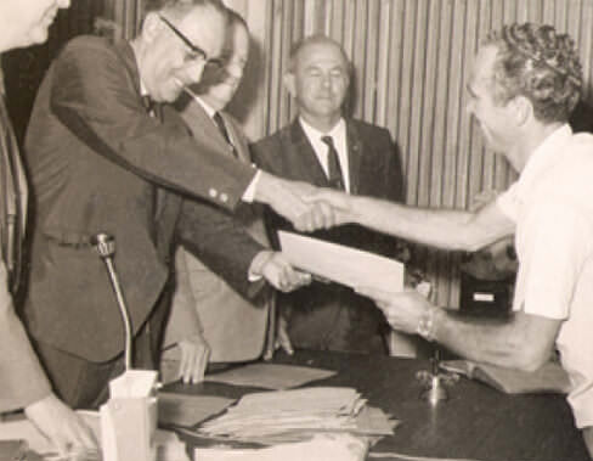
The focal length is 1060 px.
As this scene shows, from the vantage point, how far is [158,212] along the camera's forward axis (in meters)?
3.07

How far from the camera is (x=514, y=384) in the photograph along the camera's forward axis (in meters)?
2.92

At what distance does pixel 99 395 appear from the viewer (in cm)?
289

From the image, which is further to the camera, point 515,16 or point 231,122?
point 515,16

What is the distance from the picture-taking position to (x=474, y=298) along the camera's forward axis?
19.0 ft

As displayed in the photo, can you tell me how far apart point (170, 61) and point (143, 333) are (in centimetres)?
76

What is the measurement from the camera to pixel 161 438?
7.48 ft

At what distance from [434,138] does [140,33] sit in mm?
3624

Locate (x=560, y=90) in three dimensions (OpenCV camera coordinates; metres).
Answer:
(0.62, -0.33, 2.47)

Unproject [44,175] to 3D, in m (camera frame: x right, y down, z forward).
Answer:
(-0.66, -0.14, 2.77)

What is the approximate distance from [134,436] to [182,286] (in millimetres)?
1502

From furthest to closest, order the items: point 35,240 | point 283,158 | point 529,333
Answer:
point 283,158, point 35,240, point 529,333

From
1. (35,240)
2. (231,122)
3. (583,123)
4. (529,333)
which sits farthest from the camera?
(583,123)

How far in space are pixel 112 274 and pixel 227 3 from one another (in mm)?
3799

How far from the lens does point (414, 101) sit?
640 centimetres

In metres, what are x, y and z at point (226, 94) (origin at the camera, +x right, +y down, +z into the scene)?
(-0.26, -0.51, 3.97)

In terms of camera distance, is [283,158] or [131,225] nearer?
[131,225]

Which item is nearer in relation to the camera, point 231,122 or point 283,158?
point 231,122

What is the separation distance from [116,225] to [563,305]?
119 centimetres

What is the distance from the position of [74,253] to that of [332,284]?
2124 mm

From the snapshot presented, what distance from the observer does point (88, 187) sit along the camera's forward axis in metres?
2.75

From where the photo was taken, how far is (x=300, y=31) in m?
6.33

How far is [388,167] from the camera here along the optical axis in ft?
16.8
